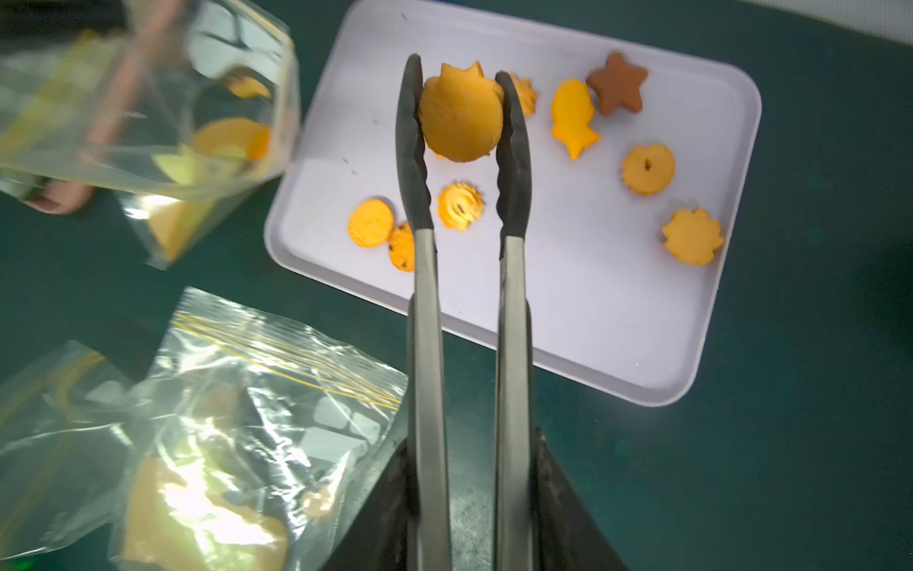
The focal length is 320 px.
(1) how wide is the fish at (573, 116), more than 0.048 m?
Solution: no
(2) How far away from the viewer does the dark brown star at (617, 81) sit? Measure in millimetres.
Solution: That's 270 mm.
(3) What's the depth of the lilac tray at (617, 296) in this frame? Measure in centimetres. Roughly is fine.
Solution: It's roughly 26 cm from the lens.
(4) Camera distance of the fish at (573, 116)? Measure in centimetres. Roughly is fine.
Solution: The camera is 27 cm from the fish at (573, 116).
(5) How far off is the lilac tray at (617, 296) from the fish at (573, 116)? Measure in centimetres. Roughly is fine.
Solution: Just about 15 cm.
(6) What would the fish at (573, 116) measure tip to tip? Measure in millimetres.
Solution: It's about 62 mm long.
